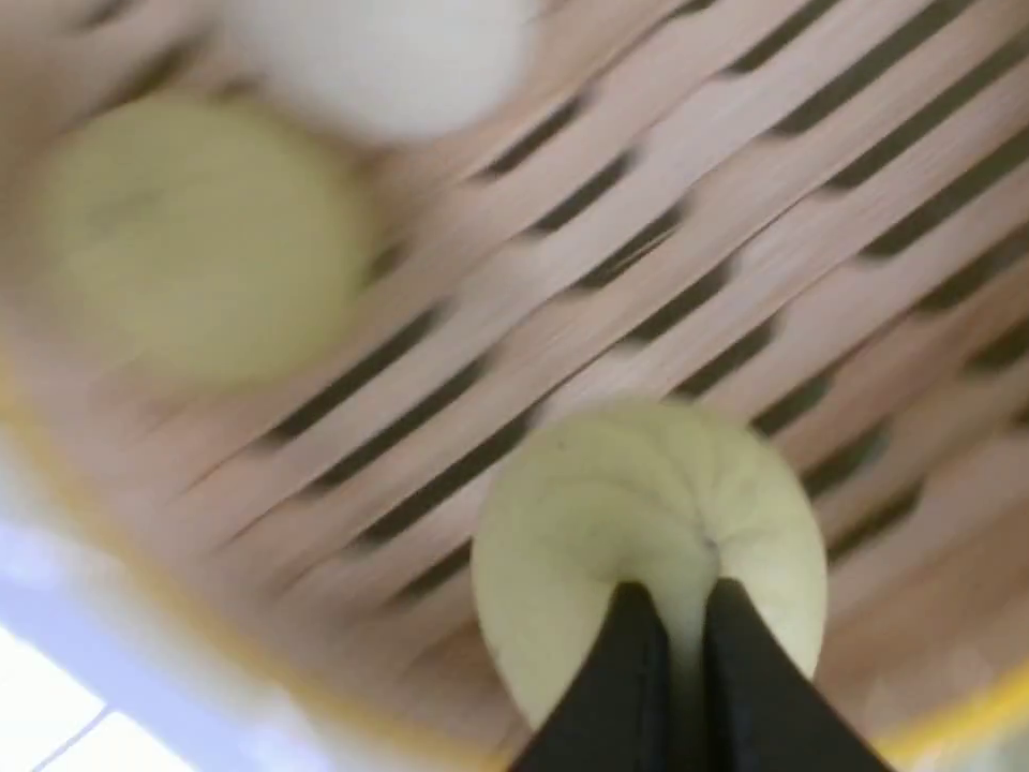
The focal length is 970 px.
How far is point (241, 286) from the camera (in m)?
0.20
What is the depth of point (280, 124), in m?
0.19
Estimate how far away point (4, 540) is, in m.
0.23
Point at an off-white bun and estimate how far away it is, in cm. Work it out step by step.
Pixel: (393, 68)
Endpoints: (262, 71), (523, 71)
Apparent span = 523 - 262 = 261 px
Real span: about 5.2 cm
Distance from the camera = focal length * real span / apparent span = 970 * 5.2 / 261 = 19.3 cm
